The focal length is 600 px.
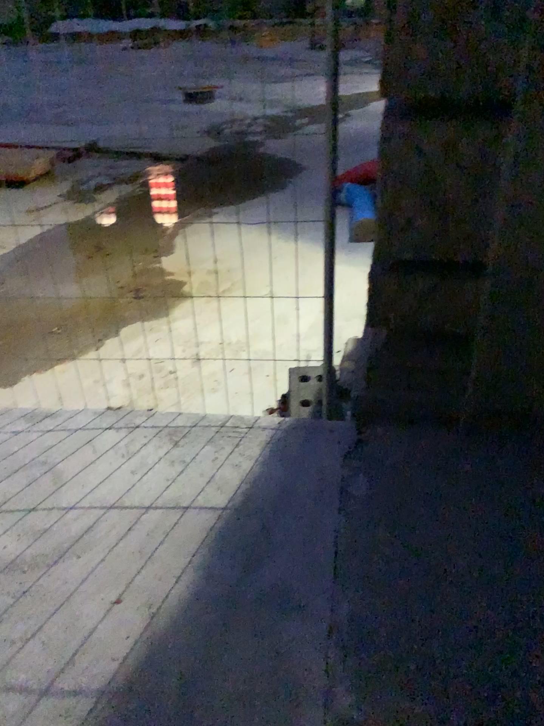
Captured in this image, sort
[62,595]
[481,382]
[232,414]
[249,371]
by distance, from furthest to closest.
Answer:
[249,371] > [232,414] > [481,382] > [62,595]

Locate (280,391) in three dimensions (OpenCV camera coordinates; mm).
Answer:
(48, 181, 3002)

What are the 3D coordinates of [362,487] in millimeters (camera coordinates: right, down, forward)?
(310, 447, 2029)

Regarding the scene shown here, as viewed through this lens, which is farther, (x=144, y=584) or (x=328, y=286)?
(x=328, y=286)

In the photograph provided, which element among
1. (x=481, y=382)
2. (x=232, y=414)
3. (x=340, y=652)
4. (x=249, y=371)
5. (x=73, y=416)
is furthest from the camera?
(x=249, y=371)

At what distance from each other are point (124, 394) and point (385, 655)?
1868mm

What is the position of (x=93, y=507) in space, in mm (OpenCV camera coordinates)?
(-595, 512, 2020)

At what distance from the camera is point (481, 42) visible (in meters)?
1.69

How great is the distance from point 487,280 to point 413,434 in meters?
0.63

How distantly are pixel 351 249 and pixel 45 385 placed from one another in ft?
8.00

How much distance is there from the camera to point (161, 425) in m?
2.38

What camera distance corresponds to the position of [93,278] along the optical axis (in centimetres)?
445

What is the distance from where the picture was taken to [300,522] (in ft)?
6.25

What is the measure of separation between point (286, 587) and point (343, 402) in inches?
42.6

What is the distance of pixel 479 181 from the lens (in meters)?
1.88

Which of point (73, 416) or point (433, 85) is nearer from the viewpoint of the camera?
point (433, 85)

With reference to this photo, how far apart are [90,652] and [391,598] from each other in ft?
2.64

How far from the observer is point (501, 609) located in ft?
5.22

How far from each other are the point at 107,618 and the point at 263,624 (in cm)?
43

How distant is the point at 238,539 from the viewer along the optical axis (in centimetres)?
186

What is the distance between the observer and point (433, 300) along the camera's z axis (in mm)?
2123

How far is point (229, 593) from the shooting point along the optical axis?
1688 mm

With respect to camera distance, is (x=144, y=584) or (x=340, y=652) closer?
(x=340, y=652)
